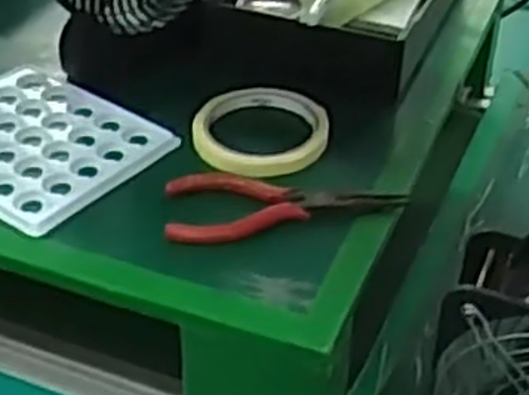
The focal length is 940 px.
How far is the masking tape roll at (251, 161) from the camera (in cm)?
66.0
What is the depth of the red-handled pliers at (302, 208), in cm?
59.4
